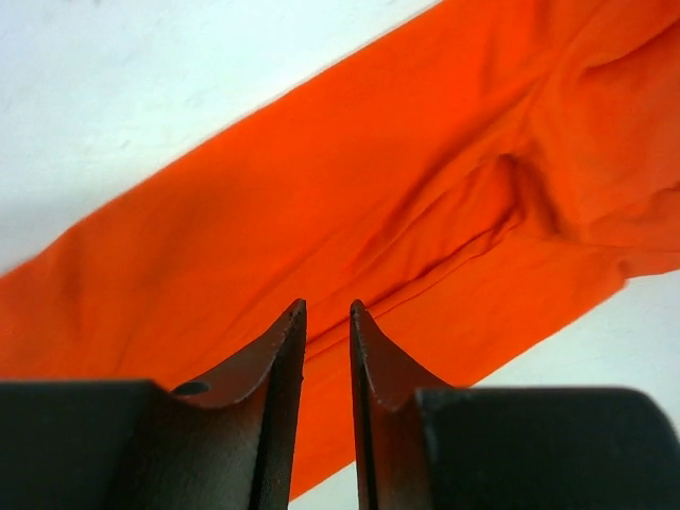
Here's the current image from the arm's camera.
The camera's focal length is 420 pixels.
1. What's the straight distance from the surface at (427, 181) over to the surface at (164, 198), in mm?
150 mm
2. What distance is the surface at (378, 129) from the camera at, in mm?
234 mm
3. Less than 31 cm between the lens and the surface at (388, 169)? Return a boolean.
true
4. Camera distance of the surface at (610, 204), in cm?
28 cm
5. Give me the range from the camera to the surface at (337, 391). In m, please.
0.27 m
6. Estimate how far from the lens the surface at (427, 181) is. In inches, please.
10 in
